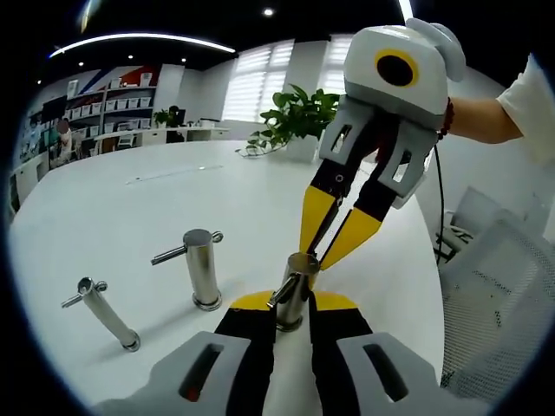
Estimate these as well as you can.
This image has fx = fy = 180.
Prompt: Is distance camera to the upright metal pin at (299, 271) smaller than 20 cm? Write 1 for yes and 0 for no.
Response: 1

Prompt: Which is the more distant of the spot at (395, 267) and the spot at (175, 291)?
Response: That's the spot at (395, 267).

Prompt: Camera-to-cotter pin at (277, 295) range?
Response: 9.4 cm from the camera.

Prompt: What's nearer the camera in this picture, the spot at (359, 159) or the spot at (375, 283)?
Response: The spot at (359, 159) is in front.

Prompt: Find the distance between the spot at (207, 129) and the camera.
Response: 279.0 cm.

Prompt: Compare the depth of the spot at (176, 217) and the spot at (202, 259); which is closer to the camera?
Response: It's the spot at (202, 259).

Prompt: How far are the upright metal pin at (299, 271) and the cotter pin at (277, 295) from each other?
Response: I get 1.9 cm.

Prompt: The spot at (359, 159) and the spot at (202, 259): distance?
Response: Around 12.6 cm.

